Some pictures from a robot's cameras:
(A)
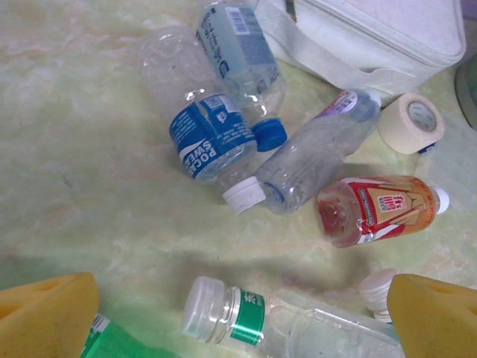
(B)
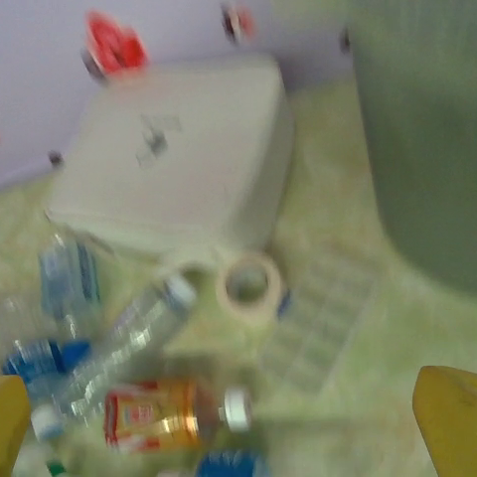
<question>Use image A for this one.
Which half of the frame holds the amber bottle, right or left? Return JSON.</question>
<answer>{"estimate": "right"}</answer>
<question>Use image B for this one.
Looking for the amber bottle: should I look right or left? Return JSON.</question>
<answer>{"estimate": "left"}</answer>
